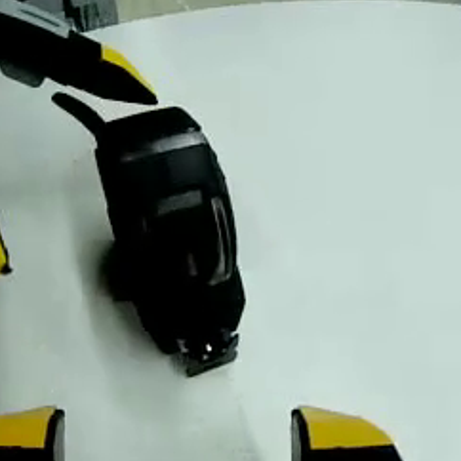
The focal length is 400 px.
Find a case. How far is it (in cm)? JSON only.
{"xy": [168, 229], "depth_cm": 14.4}
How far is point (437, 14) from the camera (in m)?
0.54
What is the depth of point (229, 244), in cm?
15.2
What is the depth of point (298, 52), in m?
0.40
